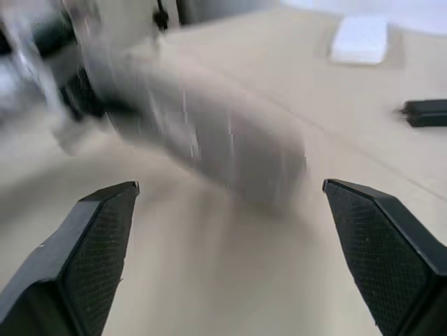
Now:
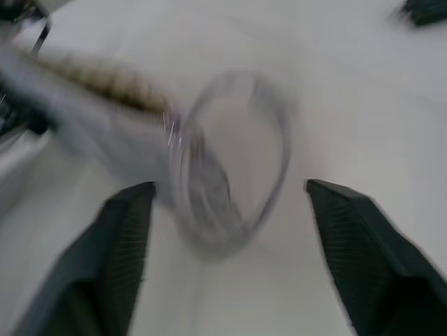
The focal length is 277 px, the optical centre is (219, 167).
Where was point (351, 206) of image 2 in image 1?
on the gripper
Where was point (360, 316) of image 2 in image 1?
on the gripper
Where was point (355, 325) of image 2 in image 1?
on the gripper
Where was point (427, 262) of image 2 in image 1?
on the gripper
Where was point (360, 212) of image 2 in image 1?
on the gripper
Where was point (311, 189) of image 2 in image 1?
on the gripper
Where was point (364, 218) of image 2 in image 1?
on the gripper
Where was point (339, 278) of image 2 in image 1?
on the gripper
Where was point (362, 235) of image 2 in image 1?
on the gripper
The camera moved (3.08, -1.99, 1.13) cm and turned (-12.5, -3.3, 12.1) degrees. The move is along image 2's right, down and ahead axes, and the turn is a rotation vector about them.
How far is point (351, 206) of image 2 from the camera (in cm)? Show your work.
Same point in image 1: it moves with the camera, so can't triangulate
Depth ≈ 7.2 cm
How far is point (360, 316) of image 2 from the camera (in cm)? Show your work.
Same point in image 1: it moves with the camera, so can't triangulate
Depth ≈ 6.8 cm
